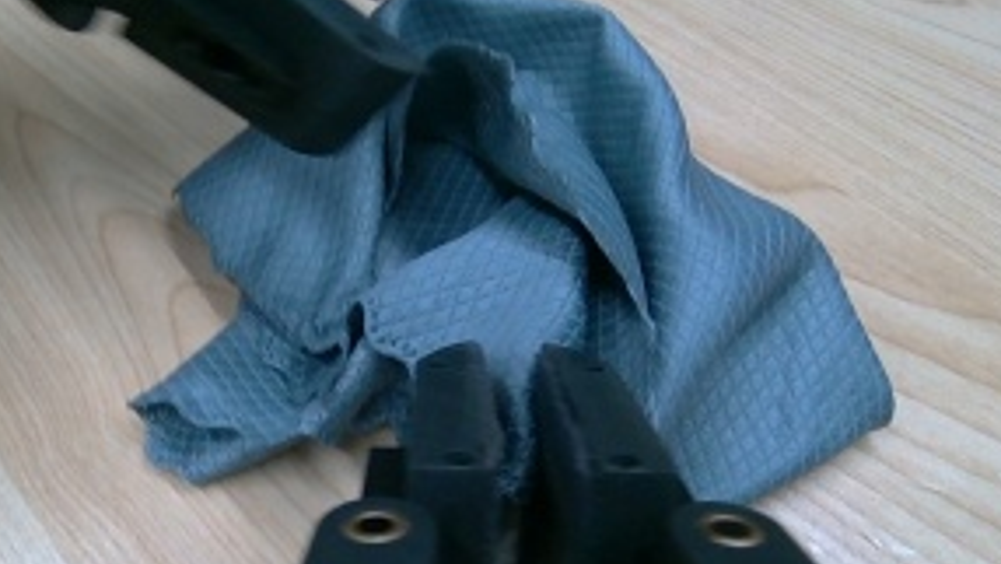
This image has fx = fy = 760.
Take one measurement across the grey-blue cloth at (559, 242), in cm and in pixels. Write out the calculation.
True size ≈ 11.5 cm
Edges: (200, 230), (819, 251)
Apparent size = √((819 − 200)² + (251 − 230)²) = 619 px
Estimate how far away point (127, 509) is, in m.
0.13
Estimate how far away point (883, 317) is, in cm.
15.7
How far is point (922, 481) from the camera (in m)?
0.14
